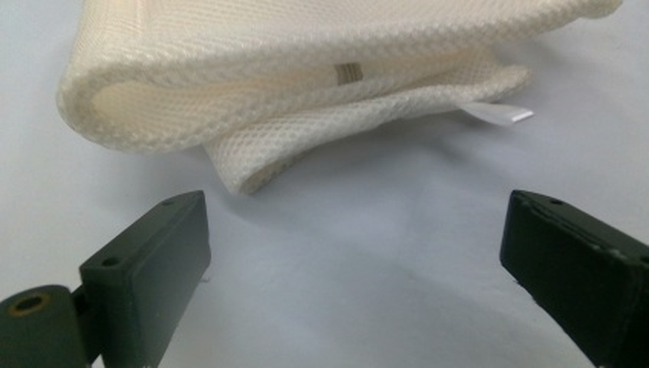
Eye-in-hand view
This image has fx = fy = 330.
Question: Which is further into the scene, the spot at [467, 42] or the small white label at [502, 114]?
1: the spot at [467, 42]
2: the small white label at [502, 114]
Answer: 2

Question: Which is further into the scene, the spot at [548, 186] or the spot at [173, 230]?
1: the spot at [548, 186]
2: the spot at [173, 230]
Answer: 1

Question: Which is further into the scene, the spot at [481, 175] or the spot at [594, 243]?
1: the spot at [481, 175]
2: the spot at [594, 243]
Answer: 1

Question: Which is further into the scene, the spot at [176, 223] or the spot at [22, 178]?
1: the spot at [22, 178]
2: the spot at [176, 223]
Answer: 1

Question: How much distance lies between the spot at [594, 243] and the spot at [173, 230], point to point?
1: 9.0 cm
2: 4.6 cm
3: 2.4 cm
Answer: 1

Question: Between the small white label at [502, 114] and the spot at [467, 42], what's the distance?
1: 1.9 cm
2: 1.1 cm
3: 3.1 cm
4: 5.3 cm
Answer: 4

